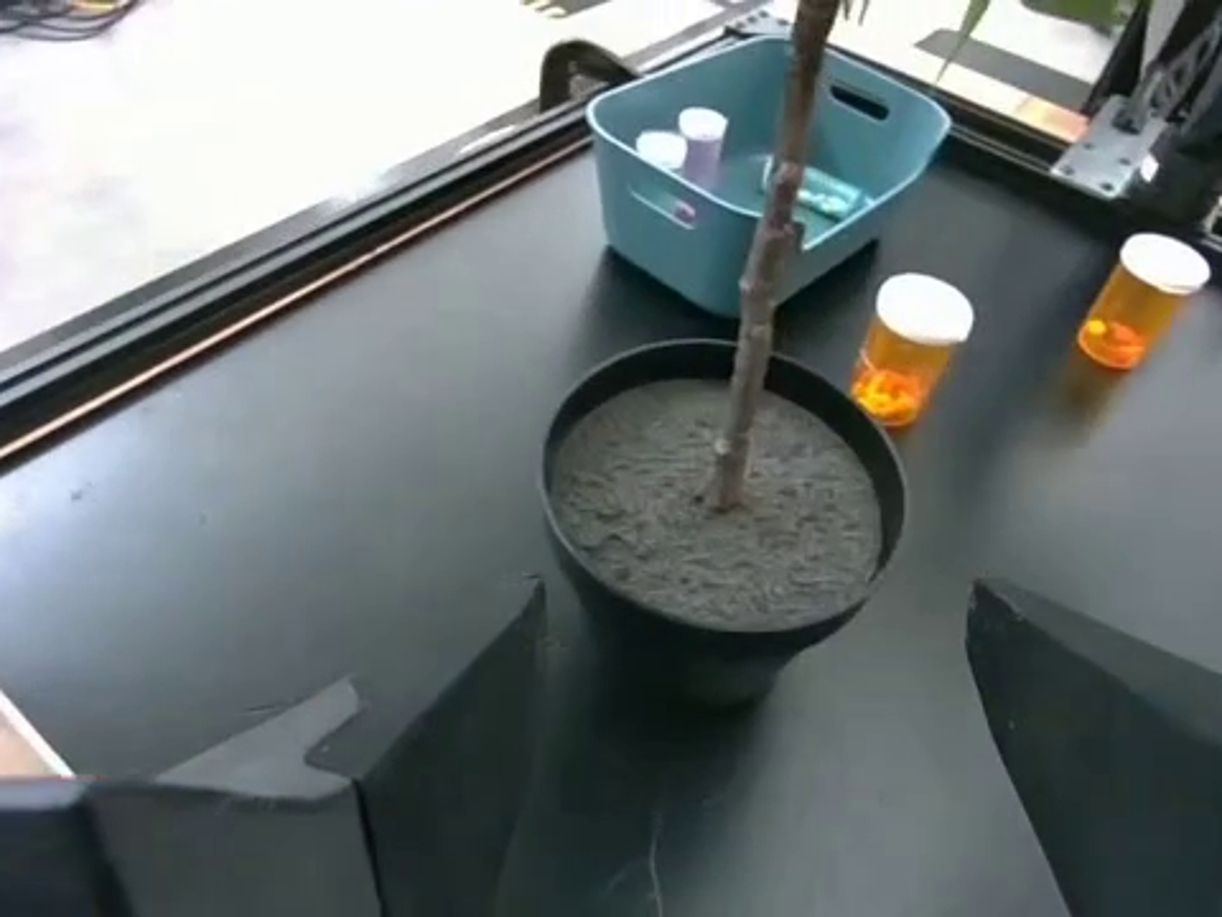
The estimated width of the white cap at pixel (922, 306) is 4.7 cm.
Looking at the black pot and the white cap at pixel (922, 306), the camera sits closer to the black pot.
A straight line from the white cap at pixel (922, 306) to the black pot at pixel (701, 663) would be 22.0 cm long.
